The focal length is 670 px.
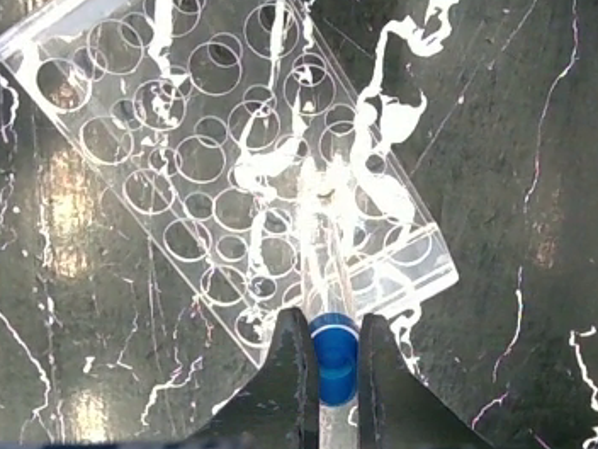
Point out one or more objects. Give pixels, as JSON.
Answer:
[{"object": "clear plastic tube rack", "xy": [189, 118]}]

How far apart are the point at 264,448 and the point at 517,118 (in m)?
0.177

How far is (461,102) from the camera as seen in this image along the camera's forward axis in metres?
0.221

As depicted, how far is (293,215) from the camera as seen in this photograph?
0.238m

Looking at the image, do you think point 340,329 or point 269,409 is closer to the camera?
point 269,409

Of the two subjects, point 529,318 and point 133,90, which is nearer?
point 133,90

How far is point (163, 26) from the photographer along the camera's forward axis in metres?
0.212

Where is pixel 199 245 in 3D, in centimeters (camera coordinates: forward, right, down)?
(24.5, -3.6, 0.8)

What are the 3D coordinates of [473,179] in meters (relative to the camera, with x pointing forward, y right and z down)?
(0.232, 0.062, -0.016)

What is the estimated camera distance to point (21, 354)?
0.267 metres

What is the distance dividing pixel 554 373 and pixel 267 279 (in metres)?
0.126

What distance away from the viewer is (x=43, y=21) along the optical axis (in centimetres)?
21.2

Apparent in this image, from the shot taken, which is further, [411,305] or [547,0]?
[411,305]

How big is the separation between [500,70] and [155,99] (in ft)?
0.372

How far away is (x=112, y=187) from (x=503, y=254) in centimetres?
14.3

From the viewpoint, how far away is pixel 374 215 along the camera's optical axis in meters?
0.238

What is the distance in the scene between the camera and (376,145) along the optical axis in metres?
0.227

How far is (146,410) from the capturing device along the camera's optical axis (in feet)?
0.911
